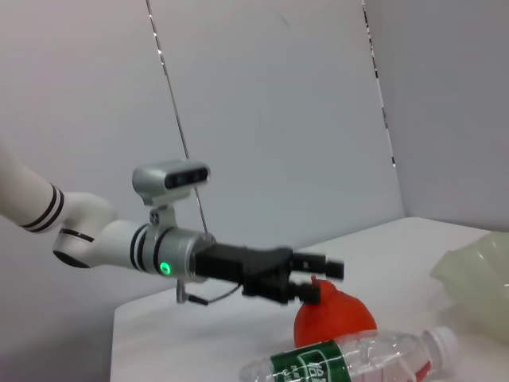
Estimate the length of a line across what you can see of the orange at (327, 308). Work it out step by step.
Actual span: about 6.7 cm
Edges: (297, 312), (364, 305)
Span in the image = sqrt((364 - 297)^2 + (312 - 305)^2) = 67 px
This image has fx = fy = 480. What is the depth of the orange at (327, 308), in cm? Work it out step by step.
Depth = focal length * actual span / span in the image = 480 * 6.7 / 67 = 48.0 cm
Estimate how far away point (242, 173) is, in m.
0.892
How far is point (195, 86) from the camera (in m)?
0.855
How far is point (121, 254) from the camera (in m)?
0.537
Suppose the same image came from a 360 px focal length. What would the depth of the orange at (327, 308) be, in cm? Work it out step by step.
Depth = focal length * actual span / span in the image = 360 * 6.7 / 67 = 36.0 cm
